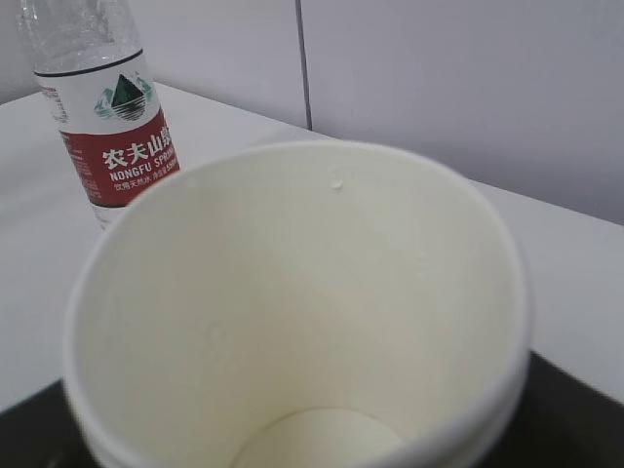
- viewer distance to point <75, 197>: 42.7 centimeters.
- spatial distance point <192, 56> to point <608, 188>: 45.8 centimeters.
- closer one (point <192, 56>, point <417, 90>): Point <417, 90>.
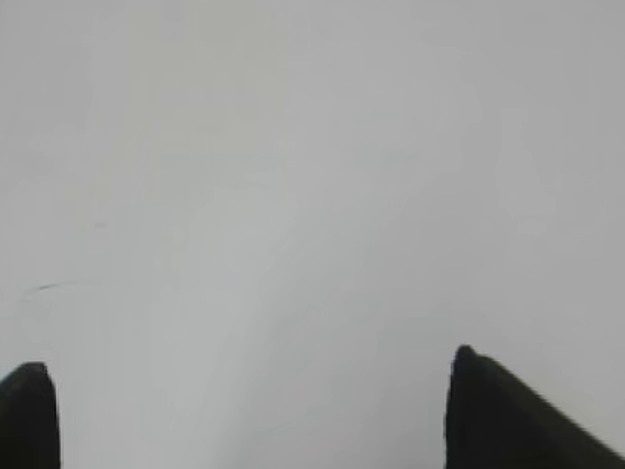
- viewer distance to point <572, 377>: 36.6 centimeters.
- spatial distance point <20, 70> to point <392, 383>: 29.8 centimeters.
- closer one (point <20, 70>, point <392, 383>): Point <392, 383>.
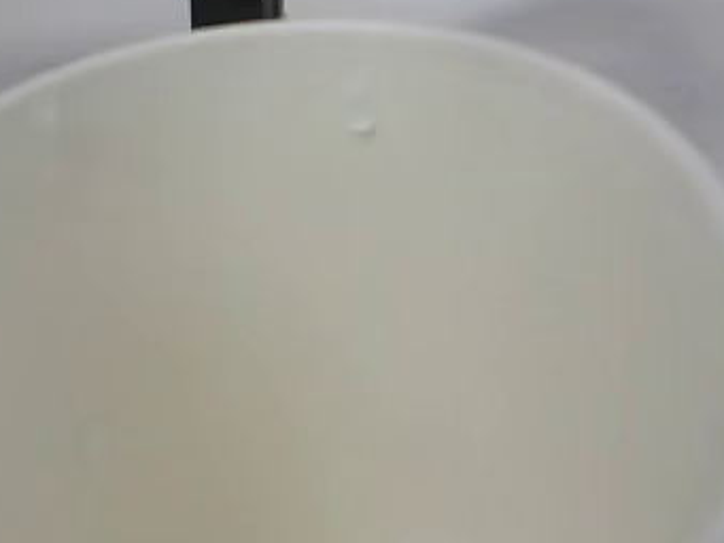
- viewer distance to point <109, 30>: 36.6 centimeters.
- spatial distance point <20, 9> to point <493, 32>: 17.6 centimeters.
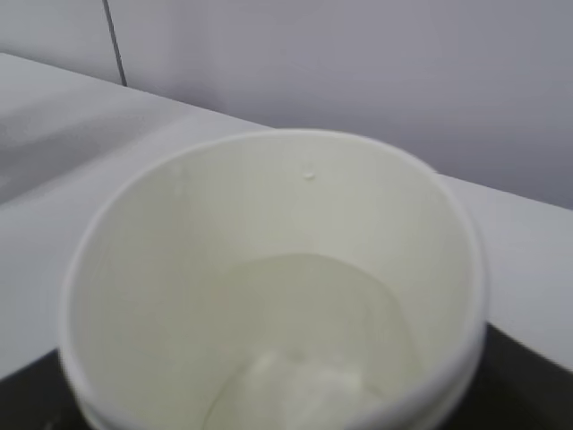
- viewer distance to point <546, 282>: 18.2 centimeters.
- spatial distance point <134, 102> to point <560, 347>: 34.4 centimeters.
